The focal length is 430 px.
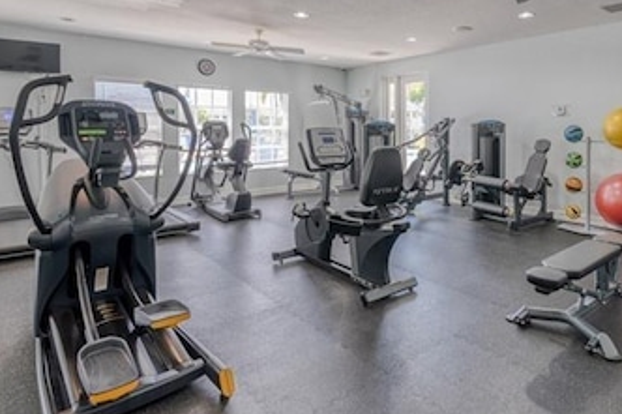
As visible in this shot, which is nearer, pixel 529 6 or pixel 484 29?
pixel 529 6

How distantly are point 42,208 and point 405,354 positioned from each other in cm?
240

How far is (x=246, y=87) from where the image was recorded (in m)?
8.31

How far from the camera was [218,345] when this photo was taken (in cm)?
306

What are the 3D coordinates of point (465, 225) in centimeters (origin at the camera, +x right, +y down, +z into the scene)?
(216, 24, 573)

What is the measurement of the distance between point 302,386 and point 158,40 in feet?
20.3

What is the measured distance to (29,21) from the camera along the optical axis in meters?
6.20

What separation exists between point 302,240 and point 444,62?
453cm

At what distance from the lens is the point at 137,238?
2.99 metres

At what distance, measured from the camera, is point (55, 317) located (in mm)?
2963

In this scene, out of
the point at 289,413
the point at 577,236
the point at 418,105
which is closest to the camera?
the point at 289,413

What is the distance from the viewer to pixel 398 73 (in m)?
8.14

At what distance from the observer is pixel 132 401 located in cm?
239

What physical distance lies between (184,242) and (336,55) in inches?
166

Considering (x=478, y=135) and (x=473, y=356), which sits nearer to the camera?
(x=473, y=356)

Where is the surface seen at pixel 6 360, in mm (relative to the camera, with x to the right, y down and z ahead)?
(-1682, 834, 3126)

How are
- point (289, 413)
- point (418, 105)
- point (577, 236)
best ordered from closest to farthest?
point (289, 413), point (577, 236), point (418, 105)

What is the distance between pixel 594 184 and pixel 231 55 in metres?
6.39

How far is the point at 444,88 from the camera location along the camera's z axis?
717 cm

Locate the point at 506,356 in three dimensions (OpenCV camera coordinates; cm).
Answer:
(119, 88, 256)

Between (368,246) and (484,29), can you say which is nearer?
(368,246)

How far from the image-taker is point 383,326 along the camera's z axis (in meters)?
3.08

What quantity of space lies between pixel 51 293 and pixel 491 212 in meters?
5.02
